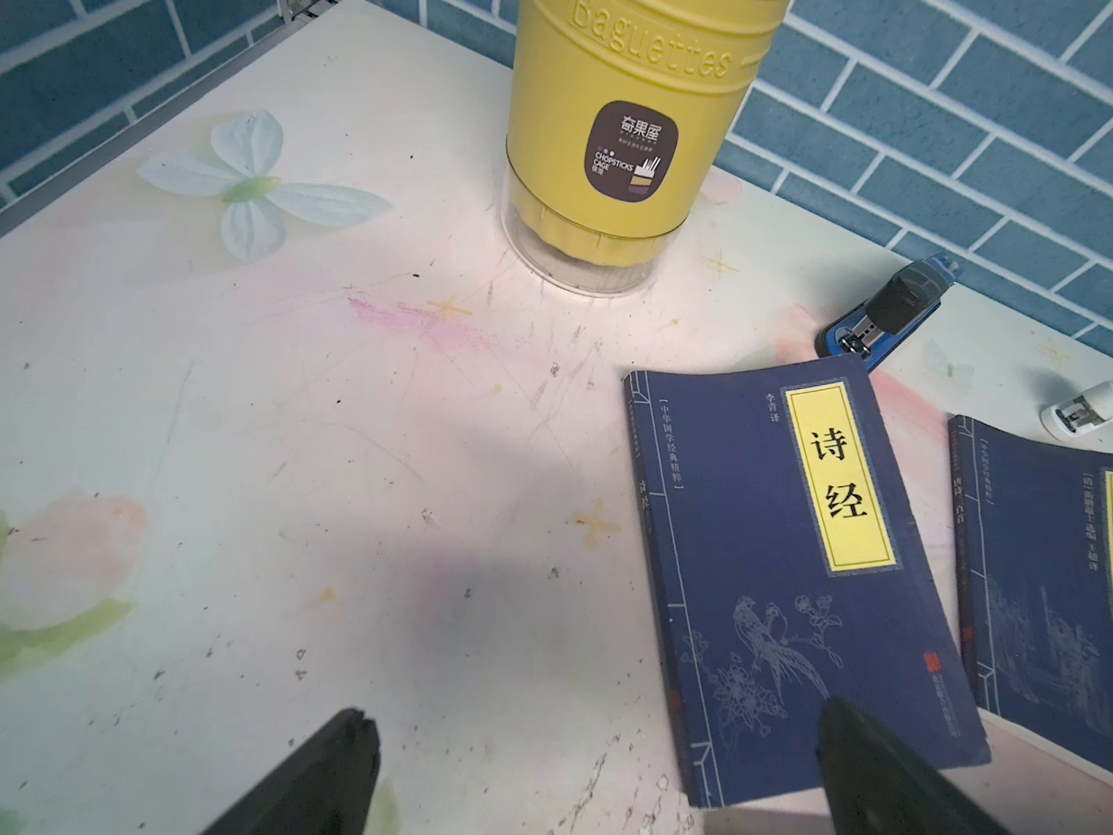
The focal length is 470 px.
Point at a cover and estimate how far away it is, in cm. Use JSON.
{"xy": [799, 604], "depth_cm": 21.4}
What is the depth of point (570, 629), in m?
0.196
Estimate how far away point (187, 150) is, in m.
0.256
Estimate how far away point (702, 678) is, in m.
0.191
